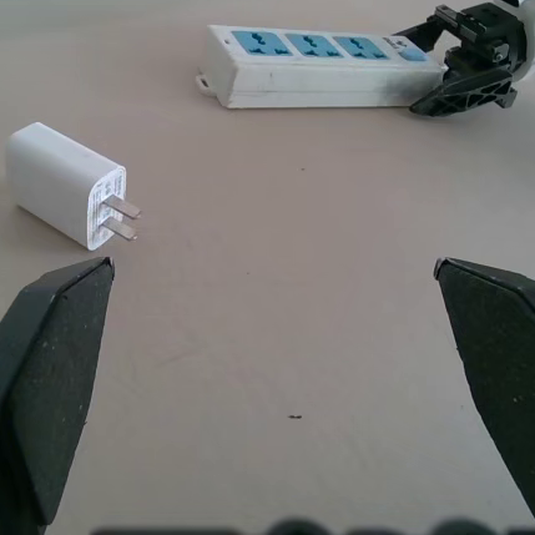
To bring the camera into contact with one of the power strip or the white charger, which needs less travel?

the white charger

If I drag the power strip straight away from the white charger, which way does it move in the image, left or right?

right

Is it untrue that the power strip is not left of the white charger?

no

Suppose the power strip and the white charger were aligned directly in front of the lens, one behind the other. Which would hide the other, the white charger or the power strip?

the white charger

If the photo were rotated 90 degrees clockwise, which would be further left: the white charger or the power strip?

the white charger

